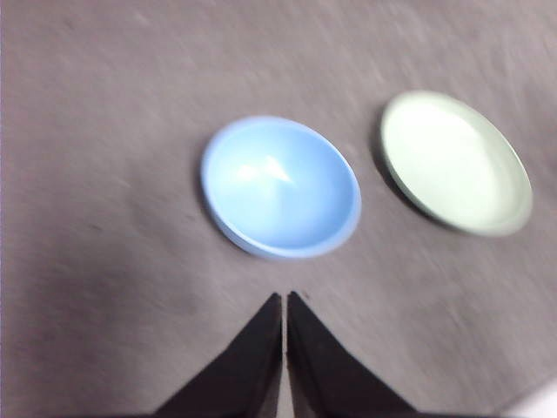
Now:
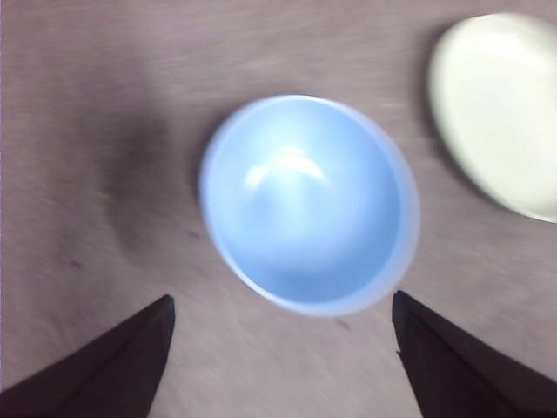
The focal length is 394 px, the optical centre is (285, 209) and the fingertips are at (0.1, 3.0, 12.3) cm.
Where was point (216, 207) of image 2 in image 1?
[212, 184]
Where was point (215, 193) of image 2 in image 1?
[214, 173]
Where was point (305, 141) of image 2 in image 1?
[283, 156]
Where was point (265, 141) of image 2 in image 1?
[254, 151]
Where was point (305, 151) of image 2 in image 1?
[283, 164]
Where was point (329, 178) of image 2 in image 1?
[298, 185]
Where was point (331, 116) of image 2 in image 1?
[305, 139]
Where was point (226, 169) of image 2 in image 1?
[223, 161]
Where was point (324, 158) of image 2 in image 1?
[295, 171]
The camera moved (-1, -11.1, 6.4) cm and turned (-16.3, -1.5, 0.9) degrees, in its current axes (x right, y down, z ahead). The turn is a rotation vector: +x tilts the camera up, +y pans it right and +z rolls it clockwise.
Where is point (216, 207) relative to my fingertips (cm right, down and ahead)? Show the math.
Same point in image 1: (212, 184)
Lens distortion: small
With the camera's turn undone = (212, 184) rotated by (16.3, 1.5, -0.9) degrees = (217, 68)
Parallax in y = 68 − 207 = -139 px
Pixels from centre = 68 − 209 = -141 px
Depth = (focal length × move down − pixels from centre × move ahead) ÷ parallax = (394 × (-11.1) − (-141) × 6.4) ÷ (-139) = (-4373.4 − (-902.4)) ÷ (-139) = -3471 ÷ (-139) = 25.0 cm
Right of the camera = (x − centre x) × depth ÷ focal length = (216 − 285) × 25.0 ÷ 394 = -4.4 cm
Down from the camera = (y − centre y) × depth ÷ focal length = (207 − 209) × 25.0 ÷ 394 = -0.1 cm
From the fingertips = (right, down, depth) − fingertips = (-4.4, -0.1, 25.0) − (0.1, 3.0, 12.3) = (-4.5, -3.1, 12.7) cm
If I closed now, would that point be between the fingertips? no
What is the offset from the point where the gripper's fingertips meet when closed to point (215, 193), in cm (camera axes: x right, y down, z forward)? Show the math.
Same point in image 1: (214, 173)
Lens distortion: small
With the camera's turn undone = (214, 173) rotated by (16.3, 1.5, -0.9) degrees = (219, 55)
Parallax in y = 55 − 193 = -138 px
Pixels from centre = 55 − 209 = -154 px
Depth = (focal length × move down − pixels from centre × move ahead) ÷ parallax = (394 × (-11.1) − (-154) × 6.4) ÷ (-138) = (-4373.4 − (-985.6)) ÷ (-138) = -3387.8 ÷ (-138) = 24.5 cm
Right of the camera = (x − centre x) × depth ÷ focal length = (215 − 285) × 24.5 ÷ 394 = -4.4 cm
Down from the camera = (y − centre y) × depth ÷ focal length = (193 − 209) × 24.5 ÷ 394 = -1.0 cm
From the fingertips = (right, down, depth) − fingertips = (-4.4, -1.0, 24.5) − (0.1, 3.0, 12.3) = (-4.5, -4.0, 12.2) cm
If I closed now, would that point be between the fingertips? no
